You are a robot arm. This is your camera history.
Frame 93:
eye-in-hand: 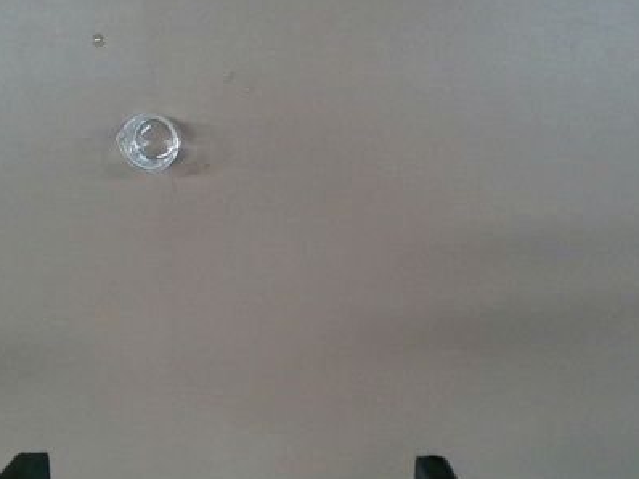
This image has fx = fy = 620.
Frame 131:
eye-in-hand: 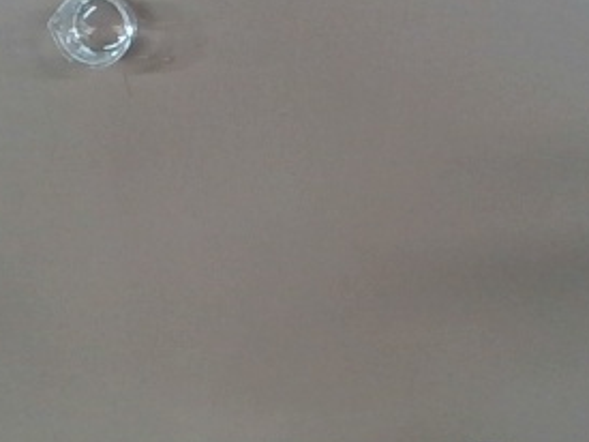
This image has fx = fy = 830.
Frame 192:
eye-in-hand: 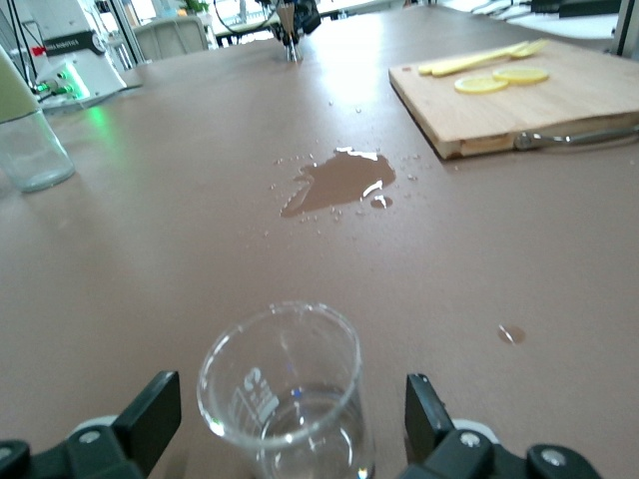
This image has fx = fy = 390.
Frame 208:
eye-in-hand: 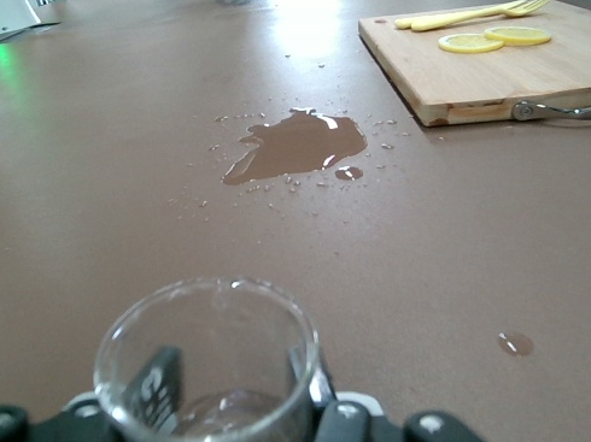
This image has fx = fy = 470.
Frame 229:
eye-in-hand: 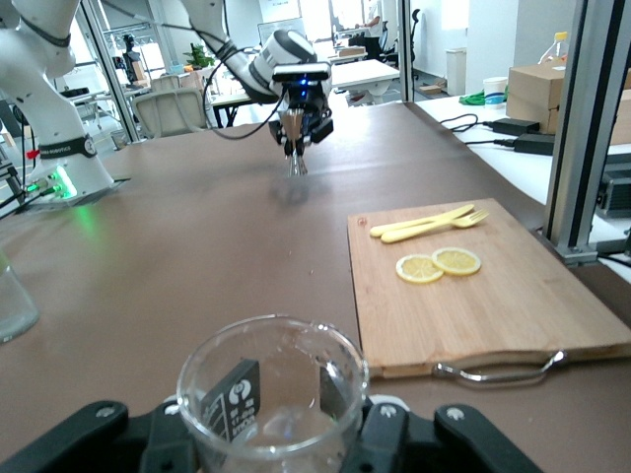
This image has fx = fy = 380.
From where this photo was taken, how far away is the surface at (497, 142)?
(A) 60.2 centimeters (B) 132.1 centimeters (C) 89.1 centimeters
(C) 89.1 centimeters
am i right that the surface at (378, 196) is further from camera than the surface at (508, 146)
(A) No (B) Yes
(A) No
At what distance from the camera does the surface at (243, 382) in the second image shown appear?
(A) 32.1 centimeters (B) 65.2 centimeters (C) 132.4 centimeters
(B) 65.2 centimeters
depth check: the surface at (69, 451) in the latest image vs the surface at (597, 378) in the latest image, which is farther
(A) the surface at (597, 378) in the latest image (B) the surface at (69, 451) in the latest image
(A) the surface at (597, 378) in the latest image
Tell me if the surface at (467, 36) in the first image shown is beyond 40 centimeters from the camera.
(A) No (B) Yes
(B) Yes
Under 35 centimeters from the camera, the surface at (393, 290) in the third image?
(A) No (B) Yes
(B) Yes
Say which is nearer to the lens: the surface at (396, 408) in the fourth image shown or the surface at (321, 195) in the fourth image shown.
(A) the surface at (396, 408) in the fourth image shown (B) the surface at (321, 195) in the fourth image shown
(A) the surface at (396, 408) in the fourth image shown
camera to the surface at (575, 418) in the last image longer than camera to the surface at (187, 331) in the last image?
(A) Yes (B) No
(B) No
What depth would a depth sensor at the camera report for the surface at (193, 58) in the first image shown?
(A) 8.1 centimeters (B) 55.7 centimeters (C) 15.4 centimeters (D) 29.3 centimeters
(B) 55.7 centimeters
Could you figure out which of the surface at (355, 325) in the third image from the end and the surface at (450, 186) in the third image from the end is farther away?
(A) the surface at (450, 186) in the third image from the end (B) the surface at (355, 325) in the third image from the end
(A) the surface at (450, 186) in the third image from the end
